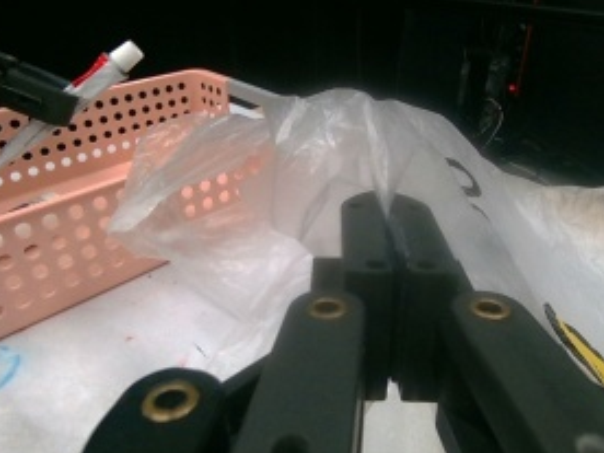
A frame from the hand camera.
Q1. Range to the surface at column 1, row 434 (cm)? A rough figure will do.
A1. about 26 cm

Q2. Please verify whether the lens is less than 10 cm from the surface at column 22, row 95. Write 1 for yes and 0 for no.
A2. 0

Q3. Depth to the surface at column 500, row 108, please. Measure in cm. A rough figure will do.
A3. about 184 cm

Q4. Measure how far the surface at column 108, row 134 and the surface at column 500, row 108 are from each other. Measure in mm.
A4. about 1708 mm

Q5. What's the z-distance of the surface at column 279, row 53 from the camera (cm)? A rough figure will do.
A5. about 148 cm

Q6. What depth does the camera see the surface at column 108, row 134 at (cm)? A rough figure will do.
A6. about 51 cm

